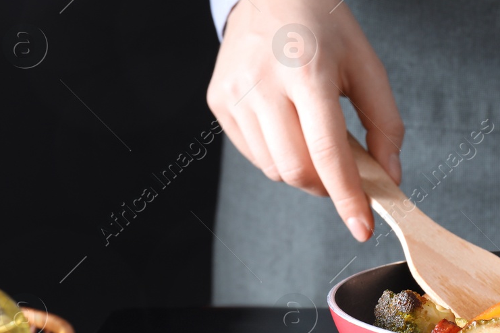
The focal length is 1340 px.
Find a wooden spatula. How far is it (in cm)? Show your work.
Location: (438, 249)
Edges: (348, 139), (494, 303)
Size in the image = √((494 - 348)² + (303 - 139)²) = 220 px
True size ≈ 12.1 cm
Depth = focal length × true size / size in the image = 1340 × 12.1 / 220 = 73.7 cm
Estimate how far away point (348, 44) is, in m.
0.808
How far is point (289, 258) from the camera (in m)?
1.094
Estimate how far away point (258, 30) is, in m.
0.817
